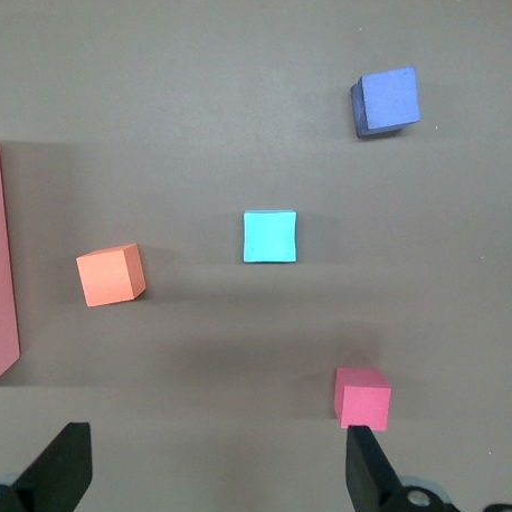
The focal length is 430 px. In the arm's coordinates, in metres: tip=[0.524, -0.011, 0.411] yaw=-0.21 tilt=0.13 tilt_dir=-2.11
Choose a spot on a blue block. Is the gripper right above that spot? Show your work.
Blue block: pixel (385, 98)
Spot straight below the gripper: (251, 261)
Gap right in the picture ~ 0.150 m
Gap up in the picture ~ 0.179 m
Picture right, in the arm's axes = (cos(yaw), sin(yaw)) = (cos(-0.21), sin(-0.21)) = (0.978, -0.208)
Picture up, in the arm's axes = (-sin(yaw), cos(yaw)) = (0.208, 0.978)
Move = gap right * picture right + gap up * picture up = 0.150 * (0.978, -0.208) + 0.179 * (0.208, 0.978) = (0.184, 0.144) m
New position = tip + move = (0.524, -0.011) + (0.184, 0.144) = (0.708, 0.133) m
Length of the move = sqrt(0.184**2 + 0.144**2) = 0.234 m
Lined up (within 0.02 m)? 0.234 >= 0.02, so no
